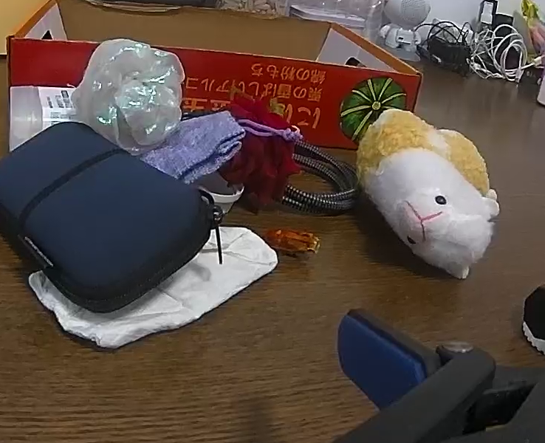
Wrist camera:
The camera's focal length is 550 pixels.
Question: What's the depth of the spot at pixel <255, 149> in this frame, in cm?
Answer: Estimated at 27.6 centimeters.

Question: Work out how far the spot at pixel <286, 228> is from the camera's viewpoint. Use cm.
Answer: It's 31.9 centimeters away.

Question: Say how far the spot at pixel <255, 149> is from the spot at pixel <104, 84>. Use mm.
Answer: I'd say 82 millimeters.

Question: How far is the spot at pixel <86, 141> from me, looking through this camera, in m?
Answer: The spot at pixel <86, 141> sits about 0.248 meters away.

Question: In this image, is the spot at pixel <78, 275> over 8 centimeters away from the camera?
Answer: yes

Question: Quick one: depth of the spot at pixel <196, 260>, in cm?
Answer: 25.4 centimeters or so.

